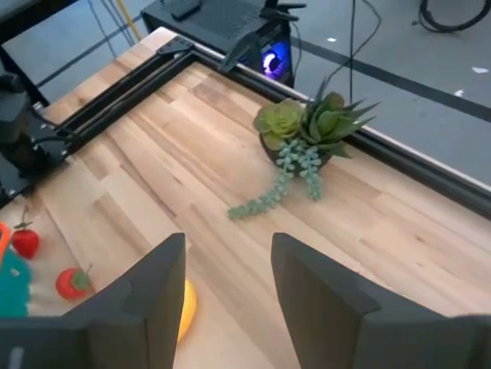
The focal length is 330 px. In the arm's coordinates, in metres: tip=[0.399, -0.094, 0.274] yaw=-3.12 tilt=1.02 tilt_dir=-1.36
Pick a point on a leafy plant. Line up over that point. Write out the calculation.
Leafy plant: pixel (278, 118)
Going straight down, the gripper lands at: (299, 367)
Offset right in the picture ≈ 0.026 m (measured in the arm's xy plane; from this camera angle, the point appears left of the landing spot)
Offset up in the picture ≈ 0.264 m
Picture right, in the arm's axes = (cos(yaw), sin(yaw)) = (cos(-3.12), sin(-3.12)) = (-1.000, -0.022)
Picture up, in the arm's axes = (-sin(yaw), cos(yaw)) = (0.022, -1.000)
Move = offset right × picture right + offset up × picture up = 0.026 × (-1.000, -0.022) + 0.264 × (0.022, -1.000) = (-0.020, -0.265) m
Goal = tip + move = (0.399, -0.094) + (-0.020, -0.265) = (0.379, -0.359) m
Distance to move = √((-0.020)² + (-0.265)²) = 0.266 m
Already lined up (within 0.02 m)? 0.266 ≥ 0.02, so no
